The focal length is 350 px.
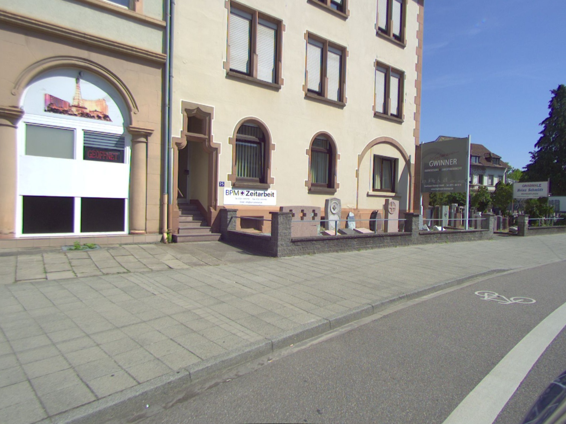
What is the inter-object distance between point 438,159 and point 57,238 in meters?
14.6

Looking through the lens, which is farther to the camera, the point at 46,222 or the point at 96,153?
the point at 96,153

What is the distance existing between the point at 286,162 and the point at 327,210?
84.6 inches

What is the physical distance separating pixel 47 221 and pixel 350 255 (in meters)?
7.57

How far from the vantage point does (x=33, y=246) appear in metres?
7.79

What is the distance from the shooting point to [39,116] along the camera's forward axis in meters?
8.02

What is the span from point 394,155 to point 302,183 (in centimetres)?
536

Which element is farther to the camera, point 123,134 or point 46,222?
point 123,134

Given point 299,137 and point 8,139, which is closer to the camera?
point 8,139

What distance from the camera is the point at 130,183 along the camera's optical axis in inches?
359

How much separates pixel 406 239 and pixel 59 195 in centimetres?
989

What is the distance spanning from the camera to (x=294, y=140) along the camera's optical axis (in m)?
12.3

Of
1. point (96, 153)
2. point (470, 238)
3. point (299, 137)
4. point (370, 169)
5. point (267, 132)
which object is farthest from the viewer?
point (370, 169)

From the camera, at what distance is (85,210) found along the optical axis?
8683 mm

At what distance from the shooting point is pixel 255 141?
11362mm

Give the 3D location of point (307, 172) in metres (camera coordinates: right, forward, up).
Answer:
(0.97, 13.56, 1.46)

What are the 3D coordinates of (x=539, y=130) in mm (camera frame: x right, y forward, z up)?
(32939, 45198, 10138)

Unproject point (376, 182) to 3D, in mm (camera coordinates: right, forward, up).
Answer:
(4253, 16025, 1281)

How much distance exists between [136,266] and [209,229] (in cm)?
343

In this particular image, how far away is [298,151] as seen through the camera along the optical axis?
43.3 feet

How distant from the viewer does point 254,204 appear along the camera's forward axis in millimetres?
11438

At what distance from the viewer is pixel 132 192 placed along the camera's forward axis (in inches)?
361

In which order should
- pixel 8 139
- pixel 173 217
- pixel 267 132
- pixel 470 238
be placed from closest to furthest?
pixel 8 139, pixel 173 217, pixel 267 132, pixel 470 238
